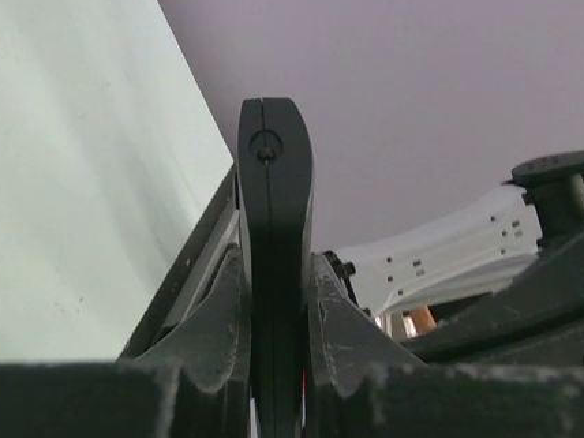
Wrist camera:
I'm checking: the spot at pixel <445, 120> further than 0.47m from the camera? yes
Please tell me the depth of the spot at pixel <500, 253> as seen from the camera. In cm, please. It's roughly 49.3cm from the lens.
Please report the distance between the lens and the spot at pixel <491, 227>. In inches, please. Estimated at 19.6in.
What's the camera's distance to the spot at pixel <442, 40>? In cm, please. I'd say 69.0cm.
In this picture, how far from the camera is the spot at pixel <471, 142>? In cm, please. Its depth is about 75.8cm.
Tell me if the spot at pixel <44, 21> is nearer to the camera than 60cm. yes
